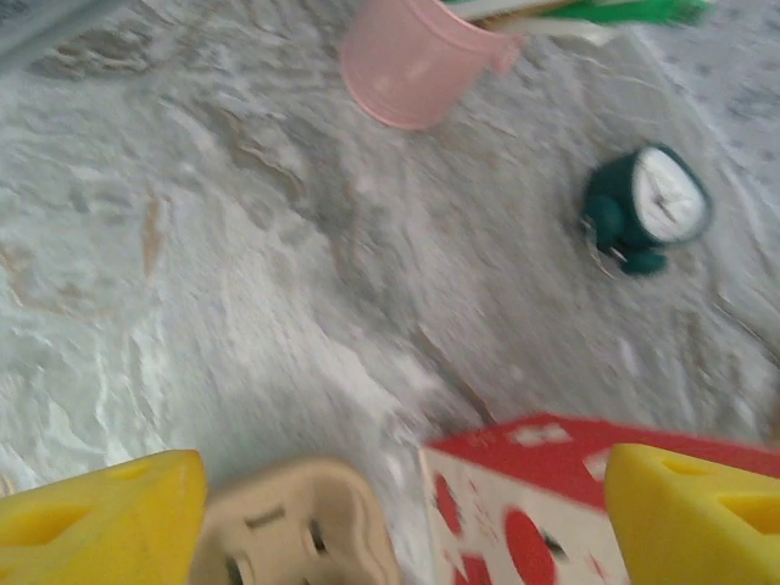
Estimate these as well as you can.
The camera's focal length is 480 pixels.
Query: Sideways move to line up with the teal clock, please. I need it in inches. Tell me briefly.
Result: Best guess: 7.5 in to the right.
Query: Where along the depth axis is the teal clock, counting from the camera (inches)? Tell me briefly.
Result: About 14.5 in.
